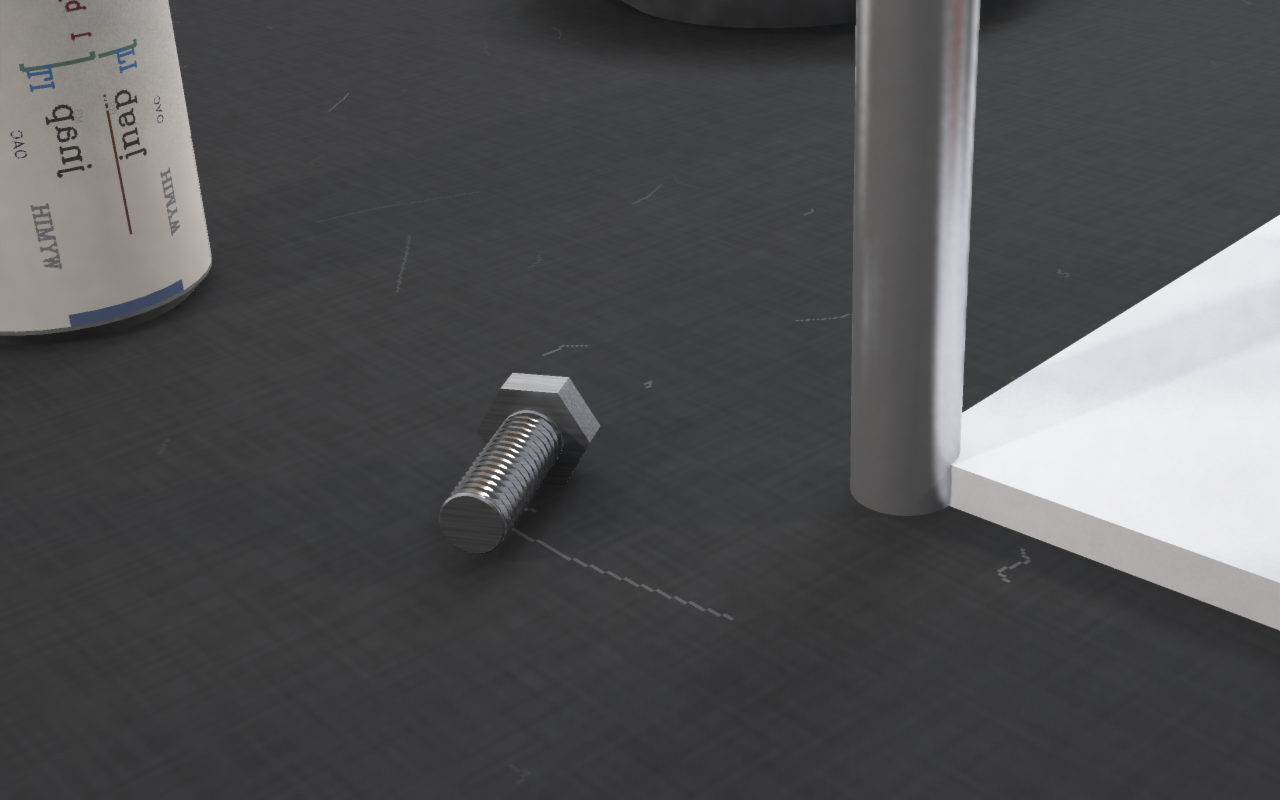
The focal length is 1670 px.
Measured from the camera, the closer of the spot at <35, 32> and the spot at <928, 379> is the spot at <928, 379>.
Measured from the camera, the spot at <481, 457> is 11.2 in away.
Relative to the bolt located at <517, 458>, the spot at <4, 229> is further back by 2.8 in.
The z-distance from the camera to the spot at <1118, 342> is 13.0 in.
